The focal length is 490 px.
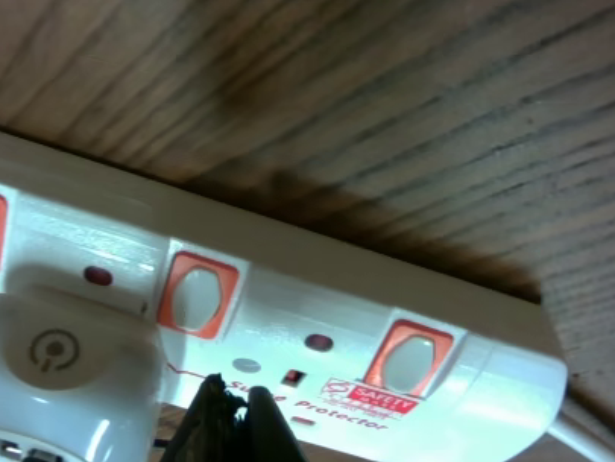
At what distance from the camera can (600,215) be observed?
0.394 feet

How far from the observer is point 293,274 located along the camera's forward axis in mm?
114

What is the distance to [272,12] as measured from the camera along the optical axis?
9.1 centimetres

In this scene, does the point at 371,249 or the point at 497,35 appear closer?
the point at 497,35

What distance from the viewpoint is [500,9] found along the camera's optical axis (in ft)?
0.295

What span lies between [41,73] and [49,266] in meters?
0.043

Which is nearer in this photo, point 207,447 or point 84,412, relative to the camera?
point 207,447

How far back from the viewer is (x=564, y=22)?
91 millimetres

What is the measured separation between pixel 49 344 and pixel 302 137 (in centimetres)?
6.8

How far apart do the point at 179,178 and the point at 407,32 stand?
0.197ft

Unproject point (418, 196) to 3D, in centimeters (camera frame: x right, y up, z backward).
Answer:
(2.5, 0.8, -11.9)

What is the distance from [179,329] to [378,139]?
6.4cm

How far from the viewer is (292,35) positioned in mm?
94

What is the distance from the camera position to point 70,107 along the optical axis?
0.105 metres

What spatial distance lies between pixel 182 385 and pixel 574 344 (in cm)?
11.4

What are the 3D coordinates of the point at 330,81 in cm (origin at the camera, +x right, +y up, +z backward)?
(0.4, 3.0, -10.0)

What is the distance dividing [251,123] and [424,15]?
4.0 centimetres

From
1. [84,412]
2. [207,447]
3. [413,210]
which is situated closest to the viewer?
[207,447]

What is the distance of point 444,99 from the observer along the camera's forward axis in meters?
0.102

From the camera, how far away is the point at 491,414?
13.4 centimetres

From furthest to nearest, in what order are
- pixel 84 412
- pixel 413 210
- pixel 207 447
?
pixel 413 210 → pixel 84 412 → pixel 207 447

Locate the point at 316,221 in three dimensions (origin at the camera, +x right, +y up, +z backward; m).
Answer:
(0.002, 0.002, -0.125)

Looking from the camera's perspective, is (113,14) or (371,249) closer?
(113,14)
